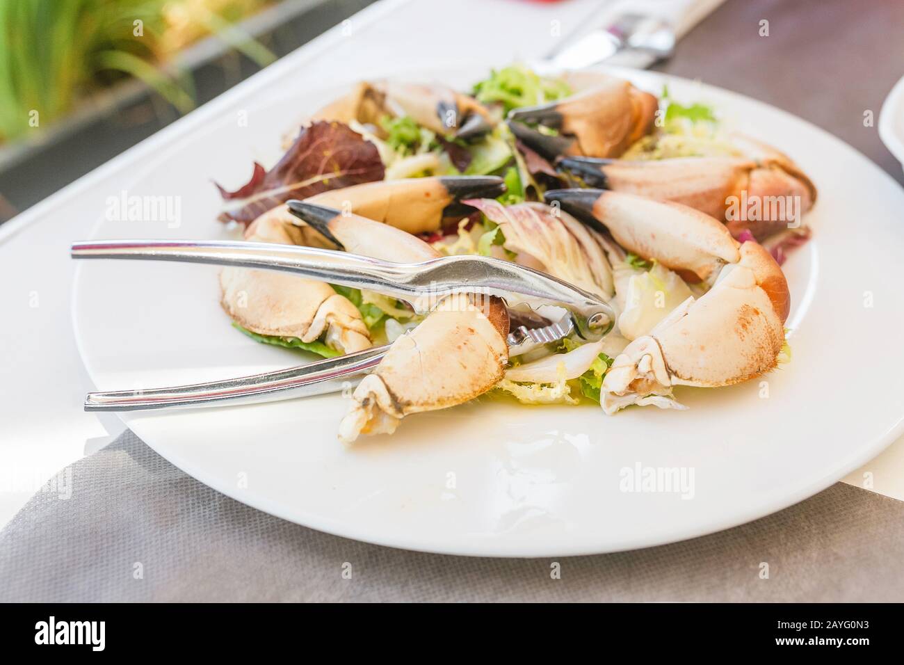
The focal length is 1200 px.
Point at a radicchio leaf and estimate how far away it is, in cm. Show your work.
Position in the image: (307, 172)
Opposite edges: (218, 217), (371, 143)
Apparent span = √((371 − 218)² + (217 − 143)²) = 170 px
True span ≈ 6.4 cm
Depth = focal length × true span / apparent span = 1200 × 6.4 / 170 = 45.2 cm
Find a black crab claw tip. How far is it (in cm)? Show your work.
Position in the image: (473, 186)
Opposite edges: (442, 184), (505, 187)
Apparent span = √((505 − 442)² + (187 − 184)²) = 63 px
True span ≈ 2.2 cm
Depth = focal length × true span / apparent span = 1200 × 2.2 / 63 = 41.9 cm
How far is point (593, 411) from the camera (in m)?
0.371
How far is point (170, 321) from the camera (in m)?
0.404
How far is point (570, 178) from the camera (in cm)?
44.7
